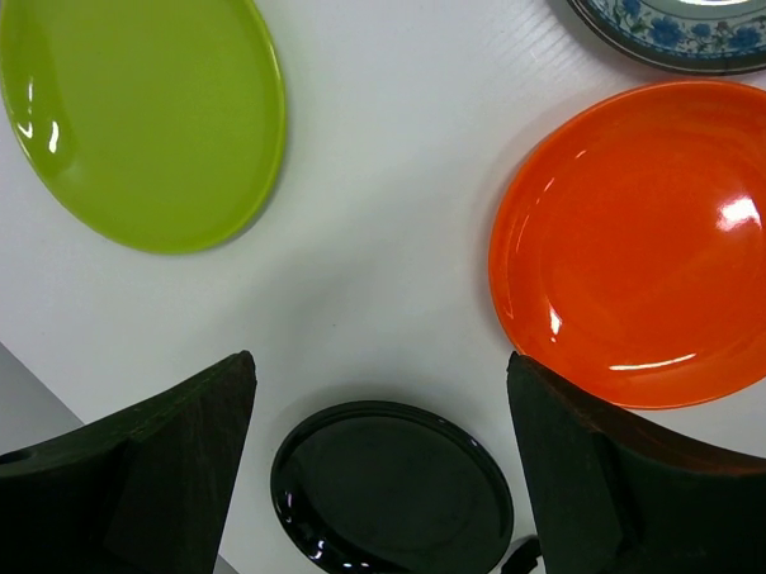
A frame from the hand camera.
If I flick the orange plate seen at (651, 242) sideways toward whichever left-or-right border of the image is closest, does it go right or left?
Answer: Right.
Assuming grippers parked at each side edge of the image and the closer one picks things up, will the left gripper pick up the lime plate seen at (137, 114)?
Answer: Yes.
